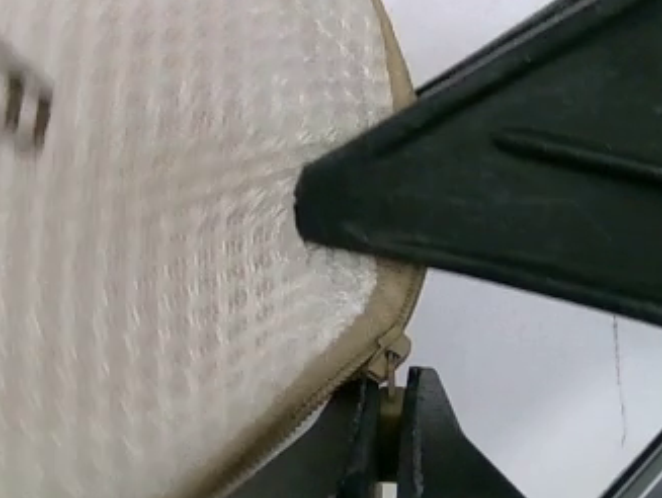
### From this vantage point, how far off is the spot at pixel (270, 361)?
128 millimetres.

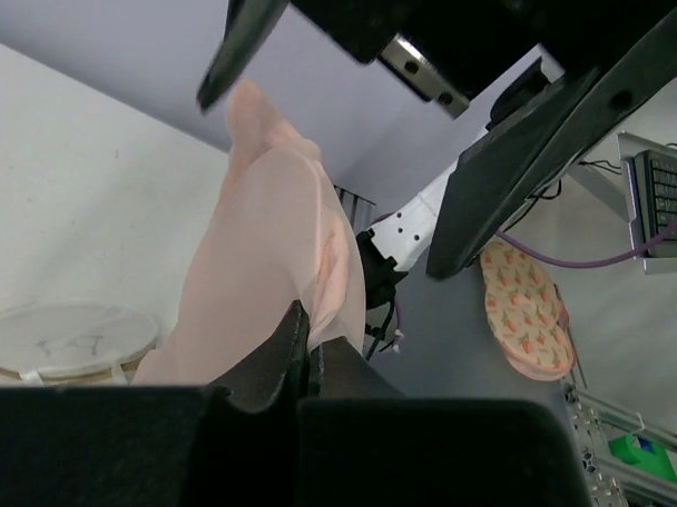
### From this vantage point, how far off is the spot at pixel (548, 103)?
146 millimetres.

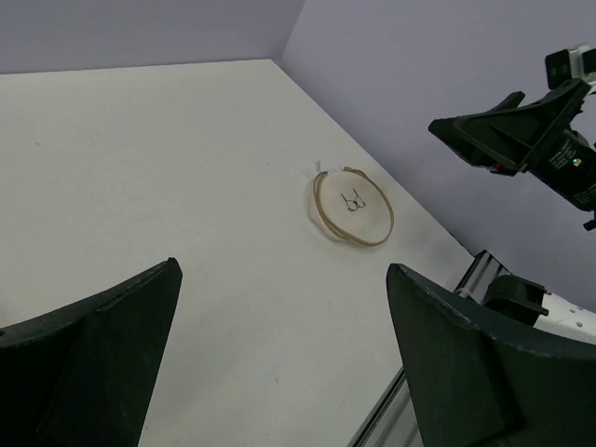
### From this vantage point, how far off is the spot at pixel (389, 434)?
460 millimetres.

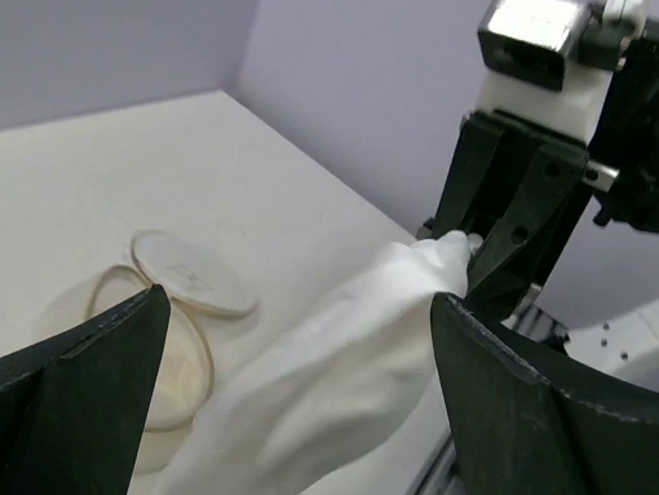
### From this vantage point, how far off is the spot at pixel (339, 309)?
195 millimetres.

